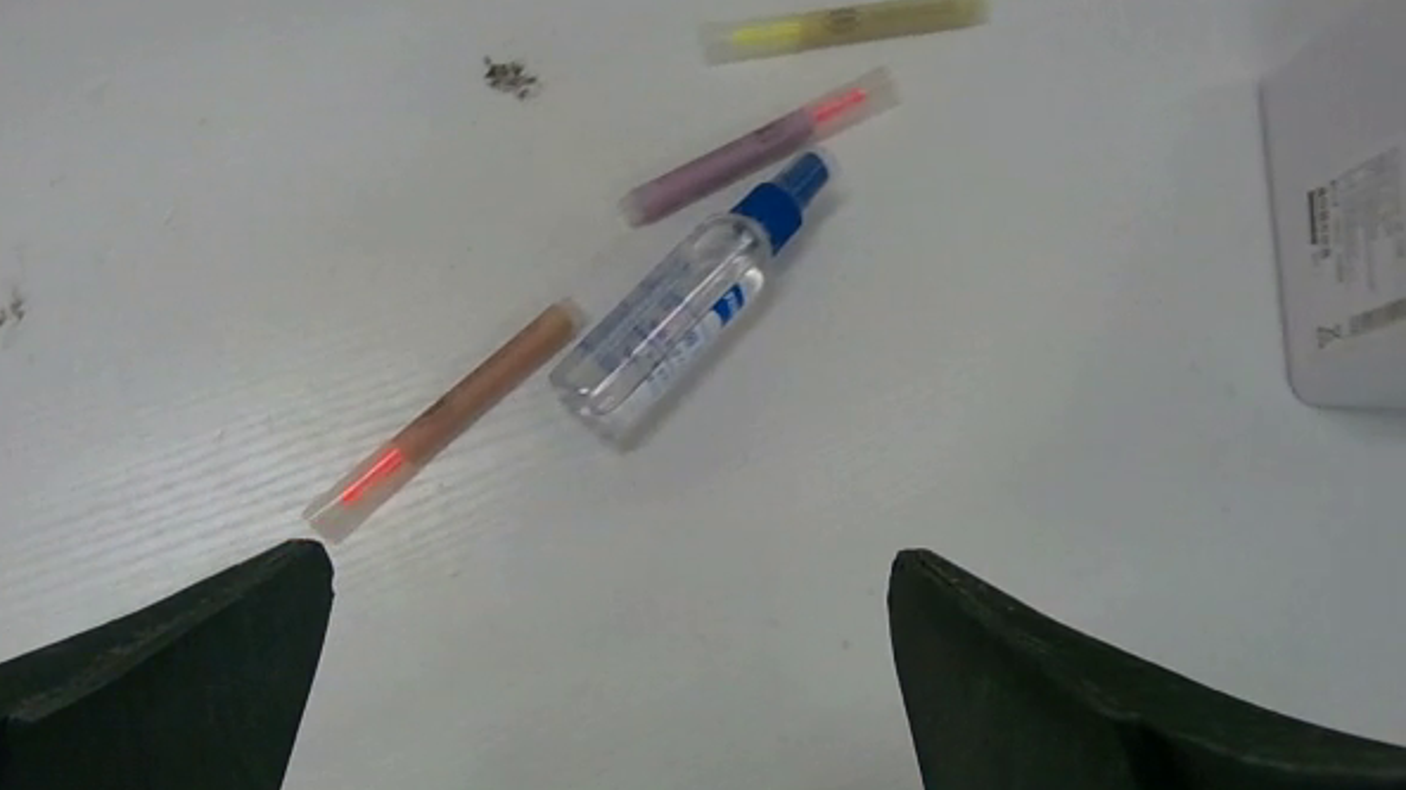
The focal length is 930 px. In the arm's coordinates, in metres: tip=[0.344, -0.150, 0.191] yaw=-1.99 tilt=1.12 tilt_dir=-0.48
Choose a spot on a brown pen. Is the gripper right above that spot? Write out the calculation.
Brown pen: pixel (442, 416)
Spot straight below the gripper: (568, 627)
Gap right in the image: about -0.046 m
Gap up in the image: about 0.071 m
Image right, in the arm's axes = (cos(yaw), sin(yaw)) = (cos(-1.99), sin(-1.99)) = (-0.407, -0.913)
Image up, in the arm's axes = (-sin(yaw), cos(yaw)) = (0.913, -0.407)
Move = gap right * image right + gap up * image up = -0.046 * (-0.407, -0.913) + 0.071 * (0.913, -0.407) = (0.084, 0.013) m
Target = tip + move = (0.344, -0.150) + (0.084, 0.013) = (0.428, -0.137) m
Distance to move = sqrt(0.084^2 + 0.013^2) = 0.085 m
Lined up (within 0.02 m)? 0.085 >= 0.02, so no
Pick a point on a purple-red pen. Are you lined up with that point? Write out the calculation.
Purple-red pen: pixel (755, 143)
Spot straight below the gripper: (568, 627)
Gap right in the image: about 0.066 m
Gap up in the image: about 0.178 m
Image right, in the arm's axes = (cos(yaw), sin(yaw)) = (cos(-1.99), sin(-1.99)) = (-0.407, -0.913)
Image up, in the arm's axes = (-sin(yaw), cos(yaw)) = (0.913, -0.407)
Move = gap right * image right + gap up * image up = 0.066 * (-0.407, -0.913) + 0.178 * (0.913, -0.407) = (0.136, -0.133) m
Target = tip + move = (0.344, -0.150) + (0.136, -0.133) = (0.480, -0.283) m
Distance to move = sqrt(0.136^2 + (-0.133)^2) = 0.190 m
Lined up (within 0.02 m)? 0.190 >= 0.02, so no
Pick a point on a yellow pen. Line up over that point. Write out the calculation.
Yellow pen: pixel (845, 24)
Spot straight below the gripper: (568, 627)
Gap right in the image: about 0.103 m
Gap up in the image: about 0.232 m
Image right, in the arm's axes = (cos(yaw), sin(yaw)) = (cos(-1.99), sin(-1.99)) = (-0.407, -0.913)
Image up, in the arm's axes = (-sin(yaw), cos(yaw)) = (0.913, -0.407)
Move = gap right * image right + gap up * image up = 0.103 * (-0.407, -0.913) + 0.232 * (0.913, -0.407) = (0.170, -0.188) m
Target = tip + move = (0.344, -0.150) + (0.170, -0.188) = (0.514, -0.338) m
Distance to move = sqrt(0.170^2 + (-0.188)^2) = 0.253 m
Lined up before the move (within 0.02 m)? 0.253 >= 0.02, so no
